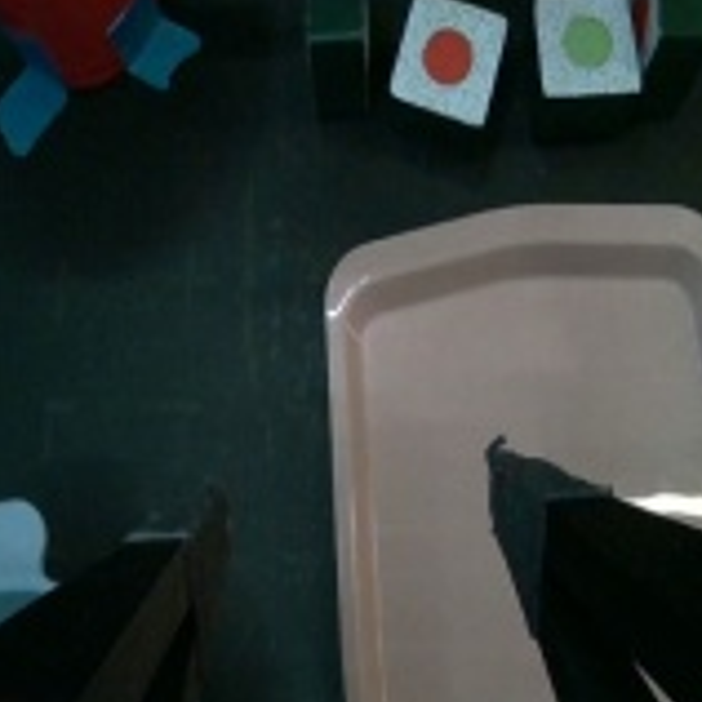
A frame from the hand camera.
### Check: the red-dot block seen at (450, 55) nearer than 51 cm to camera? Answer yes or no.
yes

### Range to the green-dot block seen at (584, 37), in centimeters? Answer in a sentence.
The z-distance from the camera to the green-dot block seen at (584, 37) is 26.6 cm.

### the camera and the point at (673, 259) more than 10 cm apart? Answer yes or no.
yes

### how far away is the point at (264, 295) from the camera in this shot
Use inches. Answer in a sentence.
The camera is separated from the point at (264, 295) by 10.6 in.

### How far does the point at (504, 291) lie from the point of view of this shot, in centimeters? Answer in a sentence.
The estimated depth of the point at (504, 291) from the camera is 26.2 cm.

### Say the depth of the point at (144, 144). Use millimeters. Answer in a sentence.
The z-distance from the camera to the point at (144, 144) is 288 mm.

